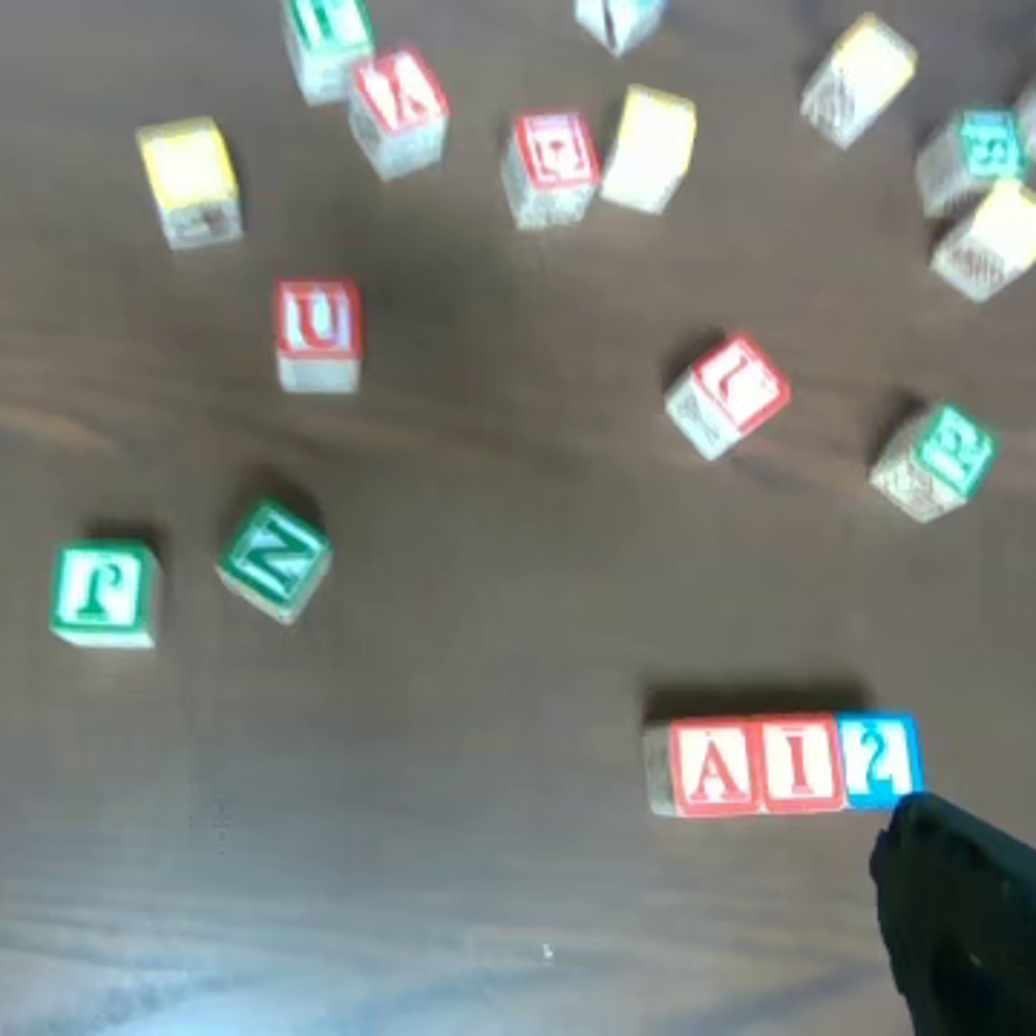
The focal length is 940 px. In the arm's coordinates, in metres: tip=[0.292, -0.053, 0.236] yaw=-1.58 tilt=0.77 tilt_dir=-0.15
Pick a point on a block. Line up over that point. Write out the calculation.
Block: at (867, 70)
Spot straight below the gripper: (324, 820)
Gap right in the picture ≈ 0.221 m
Gap up in the picture ≈ 0.313 m
Picture right, in the arm's axes = (cos(yaw), sin(yaw)) = (cos(-1.58), sin(-1.58)) = (-0.009, -1.000)
Picture up, in the arm's axes = (-sin(yaw), cos(yaw)) = (1.000, -0.009)
Move = gap right · picture right + gap up · picture up = 0.221 · (-0.009, -1.000) + 0.313 · (1.000, -0.009) = (0.311, -0.224) m
Target = tip + move = (0.292, -0.053) + (0.311, -0.224) = (0.603, -0.277) m
Distance to move = √(0.311² + (-0.224)²) = 0.383 m
Lined up already (within 0.02 m)? 0.383 ≥ 0.02, so no
